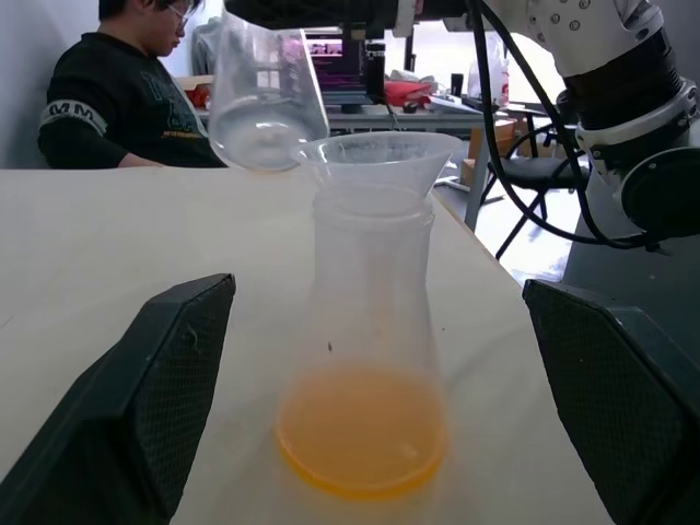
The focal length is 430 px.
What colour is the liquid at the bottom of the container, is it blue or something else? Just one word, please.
Orange

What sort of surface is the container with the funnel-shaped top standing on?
A pale, cream-coloured tabletop

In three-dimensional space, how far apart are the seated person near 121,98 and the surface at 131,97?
Approx. 2.0 centimetres

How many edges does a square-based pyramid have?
Eight edges

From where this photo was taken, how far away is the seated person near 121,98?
Approx. 89.4 centimetres

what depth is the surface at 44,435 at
Approx. 5.4 centimetres

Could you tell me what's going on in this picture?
A gripper's two dark jaws frame a clear flask-like container holding orange liquid on a pale table, with another clear vessel held above it, a robot arm at the upper right and a person in the background.

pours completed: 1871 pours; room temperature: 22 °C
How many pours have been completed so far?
1871 pours

